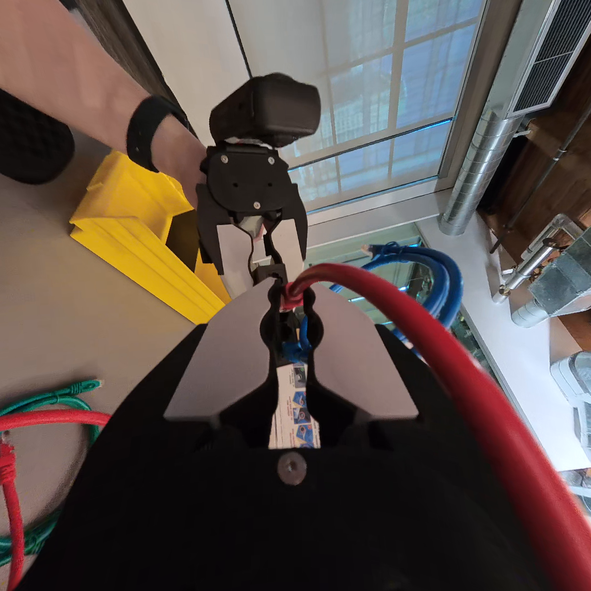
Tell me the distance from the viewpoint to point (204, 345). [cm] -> ~8.5cm
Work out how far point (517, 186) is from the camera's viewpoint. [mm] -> ~2930mm
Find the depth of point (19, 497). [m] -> ~0.208m
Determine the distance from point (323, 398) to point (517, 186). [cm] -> ~409.3cm
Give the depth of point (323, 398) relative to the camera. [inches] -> ~2.8in
